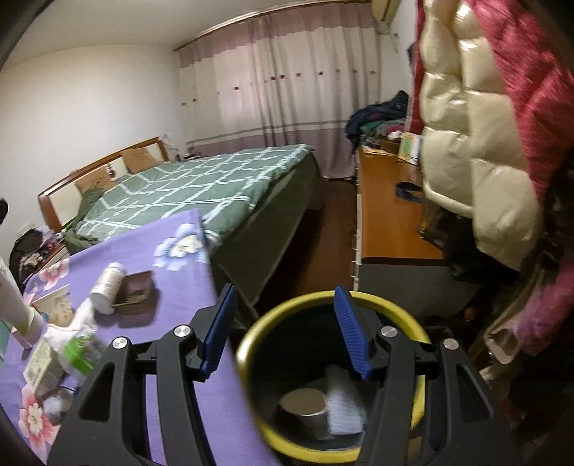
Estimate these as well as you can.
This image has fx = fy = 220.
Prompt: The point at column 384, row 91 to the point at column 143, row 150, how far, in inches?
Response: 123.1 in

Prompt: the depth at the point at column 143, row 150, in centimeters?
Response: 220.4 cm

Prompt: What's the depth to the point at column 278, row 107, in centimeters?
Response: 255.8 cm

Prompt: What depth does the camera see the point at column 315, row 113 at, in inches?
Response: 96.8 in

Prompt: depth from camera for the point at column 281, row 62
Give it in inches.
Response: 87.3 in

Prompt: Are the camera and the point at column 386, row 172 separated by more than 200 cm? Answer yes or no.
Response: No

